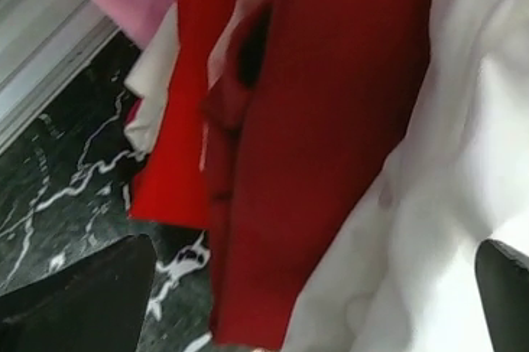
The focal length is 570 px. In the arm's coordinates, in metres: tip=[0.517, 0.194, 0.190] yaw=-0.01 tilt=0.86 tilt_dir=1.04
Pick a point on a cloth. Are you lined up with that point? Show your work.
Cloth: pixel (311, 103)
Where the gripper would land if lowered straight down: (232, 213)
Gap right in the image ≈ 0.014 m
Gap up in the image ≈ 0.039 m
Image right, in the arm's axes = (cos(yaw), sin(yaw)) = (cos(-0.01), sin(-0.01)) = (1.000, -0.010)
Image up, in the arm's axes = (-sin(yaw), cos(yaw)) = (0.010, 1.000)
Move = gap right × image right + gap up × image up = 0.014 × (1.000, -0.010) + 0.039 × (0.010, 1.000) = (0.014, 0.039) m
Target = tip + move = (0.517, 0.194) + (0.014, 0.039) = (0.531, 0.233) m
Length of the move = √(0.014² + 0.039²) = 0.041 m
Lined up (within 0.02 m)? 0.041 ≥ 0.02, so no
